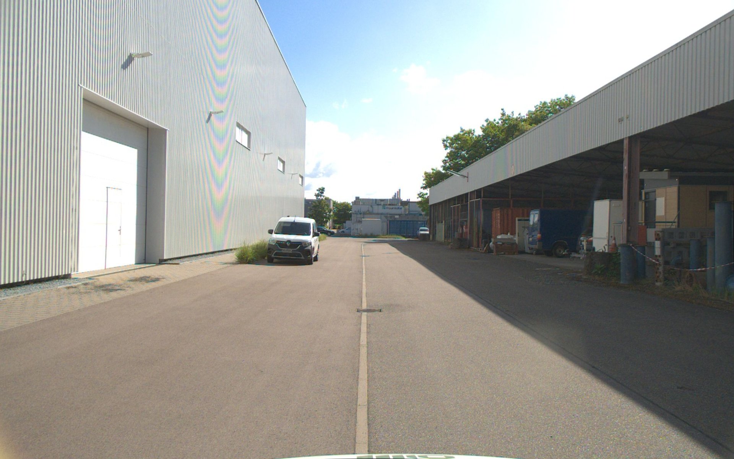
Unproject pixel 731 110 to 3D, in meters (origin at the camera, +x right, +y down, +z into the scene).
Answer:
(11.95, -3.66, 20.57)

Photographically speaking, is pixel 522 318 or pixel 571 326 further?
pixel 522 318

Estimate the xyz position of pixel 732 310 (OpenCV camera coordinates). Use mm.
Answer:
(6373, 1436, 10953)

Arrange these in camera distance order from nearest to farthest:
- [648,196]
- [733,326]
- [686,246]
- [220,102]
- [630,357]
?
[630,357]
[733,326]
[686,246]
[648,196]
[220,102]

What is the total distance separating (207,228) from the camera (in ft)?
87.6

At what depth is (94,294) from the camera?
480 inches

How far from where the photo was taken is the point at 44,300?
36.3 feet

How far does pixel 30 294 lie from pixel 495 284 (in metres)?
10.8

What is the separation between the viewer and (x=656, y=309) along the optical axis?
11227 mm

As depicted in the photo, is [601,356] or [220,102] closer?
[601,356]

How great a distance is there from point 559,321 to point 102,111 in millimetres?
13811

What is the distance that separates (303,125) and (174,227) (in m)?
47.4

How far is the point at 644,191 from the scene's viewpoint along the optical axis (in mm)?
21084

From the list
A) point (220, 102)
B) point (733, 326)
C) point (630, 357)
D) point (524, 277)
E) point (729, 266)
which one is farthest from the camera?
point (220, 102)

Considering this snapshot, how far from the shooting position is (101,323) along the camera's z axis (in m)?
9.12

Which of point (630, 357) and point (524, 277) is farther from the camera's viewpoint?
point (524, 277)

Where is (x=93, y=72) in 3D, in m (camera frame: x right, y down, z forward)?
(-6.93, -3.63, 15.29)

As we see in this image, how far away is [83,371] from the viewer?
6.27 m

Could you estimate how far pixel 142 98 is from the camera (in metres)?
18.7

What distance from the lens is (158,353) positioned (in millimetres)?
7294

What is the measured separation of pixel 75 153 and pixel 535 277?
12.9 m

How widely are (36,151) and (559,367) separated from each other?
11188 millimetres

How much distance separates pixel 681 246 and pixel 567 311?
712 cm
